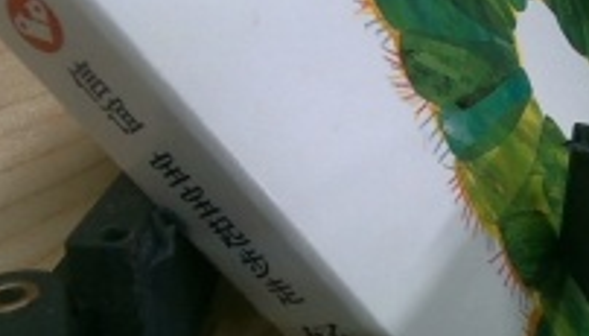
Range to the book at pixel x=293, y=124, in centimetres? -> Approximately 6.8 cm.
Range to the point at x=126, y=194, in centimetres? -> Approximately 7.3 cm.
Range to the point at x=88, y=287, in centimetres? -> Approximately 6.5 cm.
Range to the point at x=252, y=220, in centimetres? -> Approximately 6.5 cm.
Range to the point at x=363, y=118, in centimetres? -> Approximately 7.5 cm.
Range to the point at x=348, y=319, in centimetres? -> Approximately 7.0 cm.
